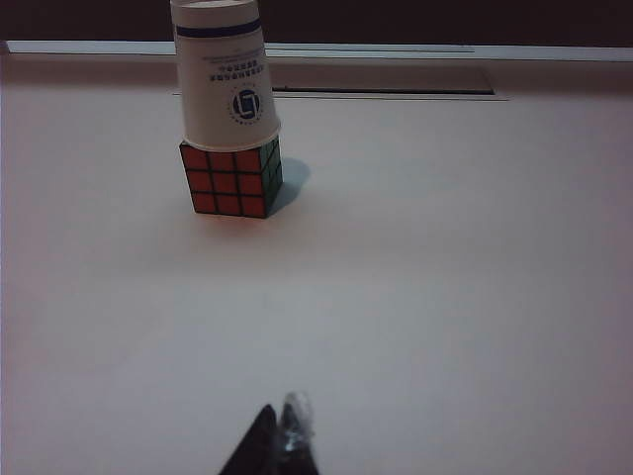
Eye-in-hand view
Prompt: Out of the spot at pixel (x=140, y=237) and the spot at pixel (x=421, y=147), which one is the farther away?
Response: The spot at pixel (x=421, y=147)

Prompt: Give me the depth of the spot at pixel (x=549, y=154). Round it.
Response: 0.44 m

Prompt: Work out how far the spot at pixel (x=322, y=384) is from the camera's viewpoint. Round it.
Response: 0.24 m

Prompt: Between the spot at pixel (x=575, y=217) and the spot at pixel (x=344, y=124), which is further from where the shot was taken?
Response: The spot at pixel (x=344, y=124)

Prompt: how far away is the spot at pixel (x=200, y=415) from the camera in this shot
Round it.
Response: 0.22 m

